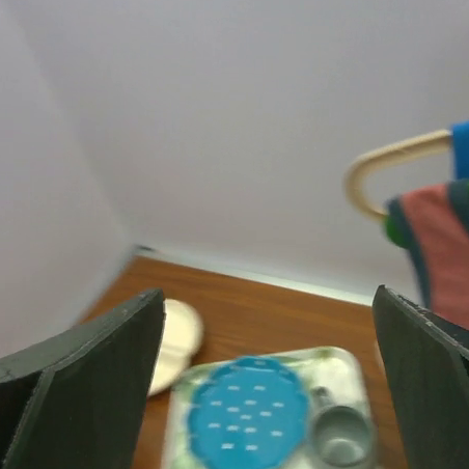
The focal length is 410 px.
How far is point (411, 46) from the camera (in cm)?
47.6
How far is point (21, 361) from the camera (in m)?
0.082
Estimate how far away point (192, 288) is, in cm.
87.8
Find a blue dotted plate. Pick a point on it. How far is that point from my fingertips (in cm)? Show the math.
Where the fingertips would meet: at (266, 297), depth: about 14.9 cm
Blue dotted plate: at (247, 415), depth: about 63.1 cm
Forward = object depth - fingertip depth = 63.1 - 14.9 = 48.2 cm
Right of the fingertips: about -3.5 cm
Down from the fingertips: about 24.2 cm
Straight-line distance = sqrt(forward^2 + right^2 + down^2) = sqrt(48.2^2 + (-3.5)^2 + 24.2^2) = 54.0 cm
